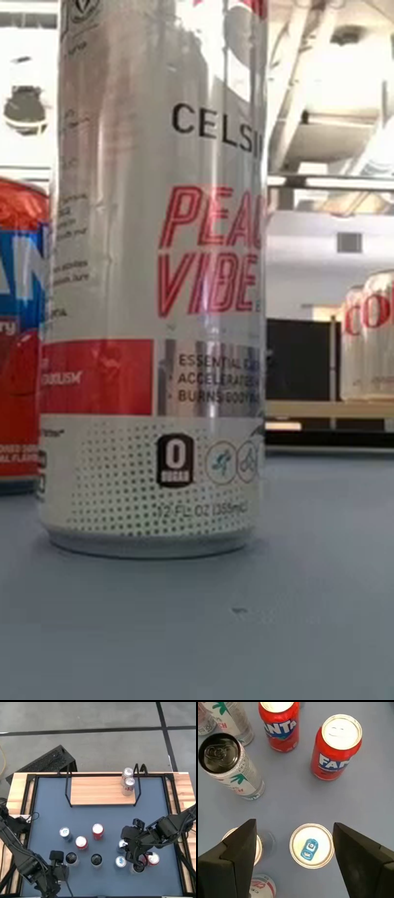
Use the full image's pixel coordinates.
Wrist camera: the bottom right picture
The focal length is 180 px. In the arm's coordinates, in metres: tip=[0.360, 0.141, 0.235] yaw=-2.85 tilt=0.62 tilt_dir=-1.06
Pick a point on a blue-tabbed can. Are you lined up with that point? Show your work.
Blue-tabbed can: at (310, 844)
Where the gripper would land if lowered straight down: (301, 837)
Error right in the image ≈ 0.010 m
Error up in the image ≈ -0.008 m
Image right, in the arm's axes = (cos(yaw), sin(yaw)) = (cos(-2.85), sin(-2.85)) = (-0.958, -0.287)
Image up, in the arm's axes = (-sin(yaw), cos(yaw)) = (0.287, -0.958)
Move = error right × image right + error up × image up = 0.010 × (-0.958, -0.287) + (-0.008) × (0.287, -0.958) = (-0.012, 0.005) m
New position = tip + move = (0.360, 0.141) + (-0.012, 0.005) = (0.348, 0.146) m
Length of the move = √((-0.012)² + 0.005²) = 0.013 m
Lined up (within 0.02 m)? 0.013 < 0.02, so yes
